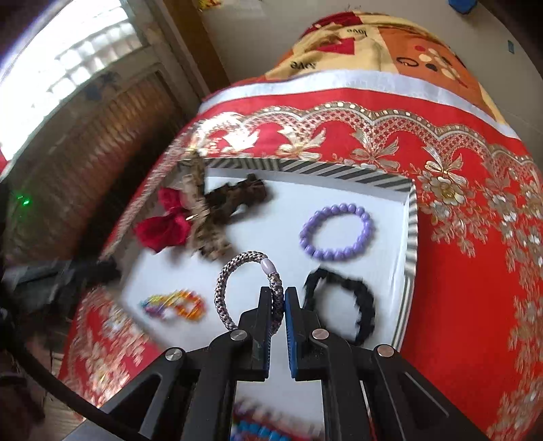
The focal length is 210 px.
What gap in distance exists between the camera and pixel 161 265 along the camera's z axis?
23.8 centimetres

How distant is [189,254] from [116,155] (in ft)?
1.365

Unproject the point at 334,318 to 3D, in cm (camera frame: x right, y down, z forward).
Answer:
(5.0, 6.3, 15.8)

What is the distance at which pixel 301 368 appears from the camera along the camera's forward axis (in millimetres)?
64

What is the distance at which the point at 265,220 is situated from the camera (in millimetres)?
227

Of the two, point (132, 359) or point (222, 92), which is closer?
point (132, 359)

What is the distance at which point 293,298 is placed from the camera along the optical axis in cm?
10.6

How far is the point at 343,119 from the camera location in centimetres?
25.7

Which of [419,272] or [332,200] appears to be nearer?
[419,272]

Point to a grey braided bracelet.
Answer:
(237, 281)

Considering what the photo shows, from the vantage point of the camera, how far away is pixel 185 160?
29.0 centimetres

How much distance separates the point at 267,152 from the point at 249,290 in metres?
0.208

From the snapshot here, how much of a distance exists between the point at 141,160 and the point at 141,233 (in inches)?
15.32

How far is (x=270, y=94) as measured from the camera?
32.0 centimetres

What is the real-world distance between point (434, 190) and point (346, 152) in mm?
128

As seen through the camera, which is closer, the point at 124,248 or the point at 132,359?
the point at 132,359

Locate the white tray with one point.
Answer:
(338, 193)

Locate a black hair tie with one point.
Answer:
[343,305]

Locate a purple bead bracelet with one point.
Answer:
(335, 231)

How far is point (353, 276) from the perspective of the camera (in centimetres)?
17.1

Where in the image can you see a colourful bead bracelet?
[173, 305]

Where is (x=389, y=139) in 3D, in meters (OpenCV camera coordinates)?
(0.162, -0.142, 0.234)
